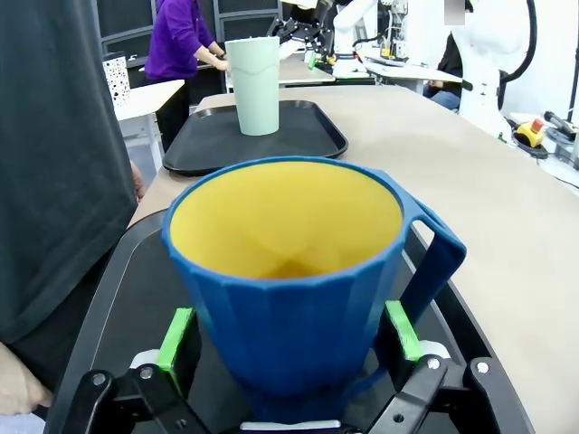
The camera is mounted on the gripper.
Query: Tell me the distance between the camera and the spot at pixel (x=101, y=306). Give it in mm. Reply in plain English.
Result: The depth is 211 mm.
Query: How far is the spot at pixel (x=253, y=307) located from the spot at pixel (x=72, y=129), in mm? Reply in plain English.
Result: It's about 313 mm.
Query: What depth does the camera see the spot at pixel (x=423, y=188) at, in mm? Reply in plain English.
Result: Depth: 353 mm.
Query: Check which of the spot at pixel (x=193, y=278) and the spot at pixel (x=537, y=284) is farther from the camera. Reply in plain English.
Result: The spot at pixel (x=537, y=284) lies farther out.
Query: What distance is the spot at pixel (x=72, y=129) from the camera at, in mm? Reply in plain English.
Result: The spot at pixel (x=72, y=129) sits about 277 mm away.
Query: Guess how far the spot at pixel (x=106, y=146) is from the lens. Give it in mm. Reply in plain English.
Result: Around 331 mm.
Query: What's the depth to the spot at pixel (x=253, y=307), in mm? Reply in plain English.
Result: Around 79 mm.
